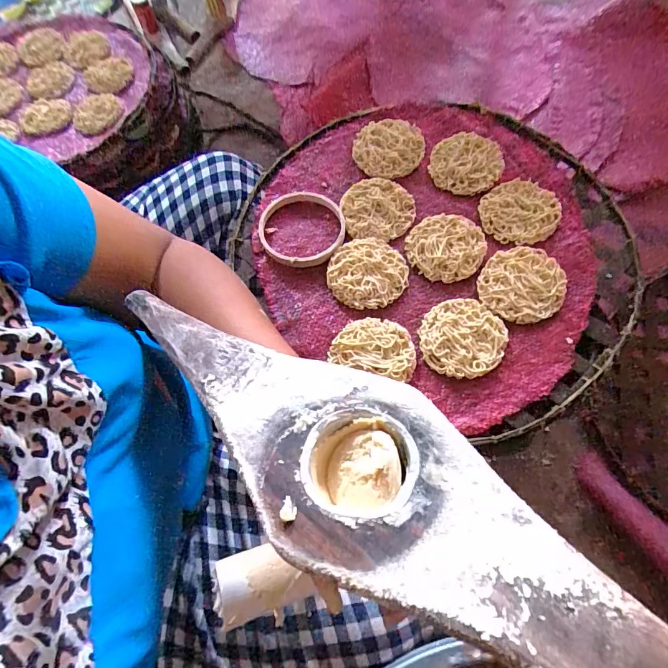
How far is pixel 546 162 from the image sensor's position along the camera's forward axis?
0.442 metres

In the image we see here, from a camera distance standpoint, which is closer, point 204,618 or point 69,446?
point 69,446

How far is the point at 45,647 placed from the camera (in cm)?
19.4

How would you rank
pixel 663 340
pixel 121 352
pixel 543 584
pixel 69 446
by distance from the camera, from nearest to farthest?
pixel 543 584 < pixel 69 446 < pixel 121 352 < pixel 663 340

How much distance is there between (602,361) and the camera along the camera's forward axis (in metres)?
0.362

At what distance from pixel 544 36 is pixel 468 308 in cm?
68.0

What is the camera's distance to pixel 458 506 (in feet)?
0.420

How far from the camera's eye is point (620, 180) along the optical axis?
0.674 metres

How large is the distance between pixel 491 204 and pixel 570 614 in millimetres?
394

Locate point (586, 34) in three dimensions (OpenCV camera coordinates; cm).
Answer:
(45.6, -54.3, 75.5)

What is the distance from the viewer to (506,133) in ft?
1.514

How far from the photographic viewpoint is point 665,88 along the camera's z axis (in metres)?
0.727

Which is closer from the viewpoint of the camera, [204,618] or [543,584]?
[543,584]

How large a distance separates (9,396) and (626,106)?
3.085 ft

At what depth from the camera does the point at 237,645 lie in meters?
0.337

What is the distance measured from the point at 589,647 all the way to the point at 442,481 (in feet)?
0.169

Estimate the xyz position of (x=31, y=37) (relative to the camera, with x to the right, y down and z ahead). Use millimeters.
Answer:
(-508, -498, 689)

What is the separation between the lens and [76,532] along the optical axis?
0.762 feet

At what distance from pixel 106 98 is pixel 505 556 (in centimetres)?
78.4

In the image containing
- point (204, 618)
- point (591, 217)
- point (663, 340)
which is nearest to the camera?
point (204, 618)

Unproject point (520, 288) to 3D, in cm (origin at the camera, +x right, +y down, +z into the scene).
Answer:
(17.3, -4.3, 38.7)

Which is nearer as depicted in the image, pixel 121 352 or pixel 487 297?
pixel 121 352

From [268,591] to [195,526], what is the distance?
0.181 meters
